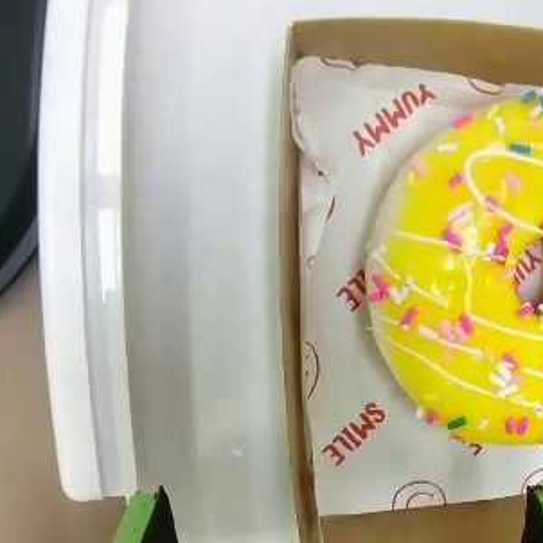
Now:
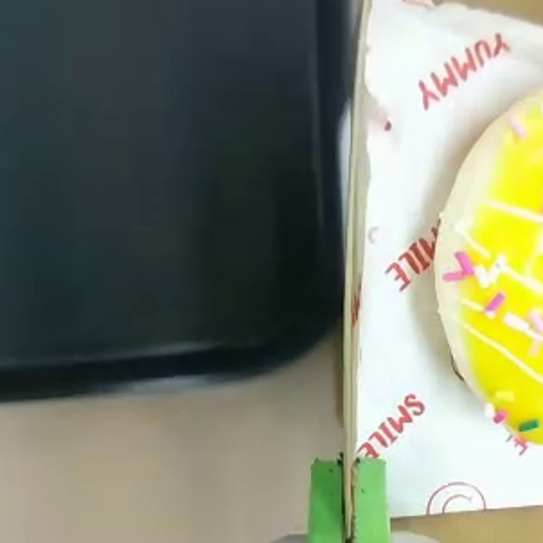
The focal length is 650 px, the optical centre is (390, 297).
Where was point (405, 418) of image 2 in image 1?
moved
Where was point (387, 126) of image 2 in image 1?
moved
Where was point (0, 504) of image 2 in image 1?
out of view
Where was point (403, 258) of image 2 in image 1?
moved
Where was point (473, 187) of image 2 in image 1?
moved
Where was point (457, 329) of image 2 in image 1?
moved
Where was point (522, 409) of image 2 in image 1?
moved
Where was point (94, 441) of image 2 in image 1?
out of view
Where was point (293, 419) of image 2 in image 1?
out of view
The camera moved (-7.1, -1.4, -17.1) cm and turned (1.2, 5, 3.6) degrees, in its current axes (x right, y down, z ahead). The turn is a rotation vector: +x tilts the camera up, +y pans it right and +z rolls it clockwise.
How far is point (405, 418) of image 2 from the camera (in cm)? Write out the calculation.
Same point in image 1: it moved, so can't triangulate
Depth ≈ 14.9 cm
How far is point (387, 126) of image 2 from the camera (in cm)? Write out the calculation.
Same point in image 1: it moved, so can't triangulate
Depth ≈ 13.6 cm
